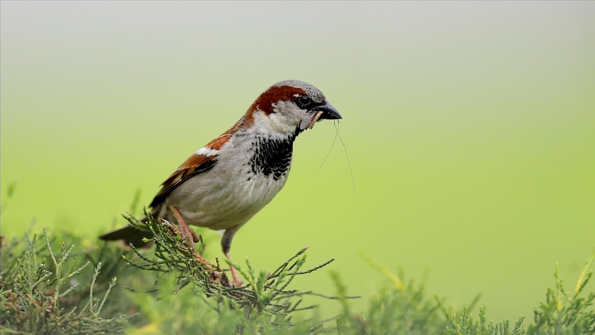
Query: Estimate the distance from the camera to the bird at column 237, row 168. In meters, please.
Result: I'd say 0.409 m.
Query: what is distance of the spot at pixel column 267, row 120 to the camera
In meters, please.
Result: I'd estimate 0.413 m.
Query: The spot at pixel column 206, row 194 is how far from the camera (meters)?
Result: Around 0.420 m.
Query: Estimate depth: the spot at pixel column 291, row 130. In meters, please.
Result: I'd say 0.411 m.
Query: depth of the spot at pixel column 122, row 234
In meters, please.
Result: Its depth is about 0.443 m.
